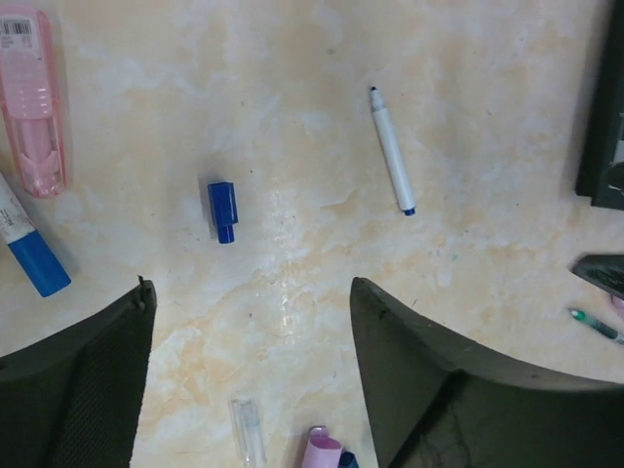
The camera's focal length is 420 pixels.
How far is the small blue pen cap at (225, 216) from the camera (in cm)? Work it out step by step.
Actual size ≈ 3.4 cm
Edge pixels: (220, 182), (229, 243)
Size in the image = √((229 − 220)² + (243 − 182)²) = 62 px
Depth = focal length × actual size / size in the image = 420 × 3.4 / 62 = 23.0 cm
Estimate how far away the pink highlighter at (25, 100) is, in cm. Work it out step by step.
Actual size ≈ 2.5 cm
Edge pixels: (1, 106), (59, 94)
Size in the image = √((59 − 1)² + (106 − 94)²) = 59 px
Depth = focal length × actual size / size in the image = 420 × 2.5 / 59 = 17.8 cm
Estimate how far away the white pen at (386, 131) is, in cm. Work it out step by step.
Actual size ≈ 8.6 cm
Edge pixels: (373, 86), (410, 215)
Size in the image = √((410 − 373)² + (215 − 86)²) = 134 px
Depth = focal length × actual size / size in the image = 420 × 8.6 / 134 = 27.0 cm
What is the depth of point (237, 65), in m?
0.232
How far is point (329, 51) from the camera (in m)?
0.248
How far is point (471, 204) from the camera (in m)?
0.301
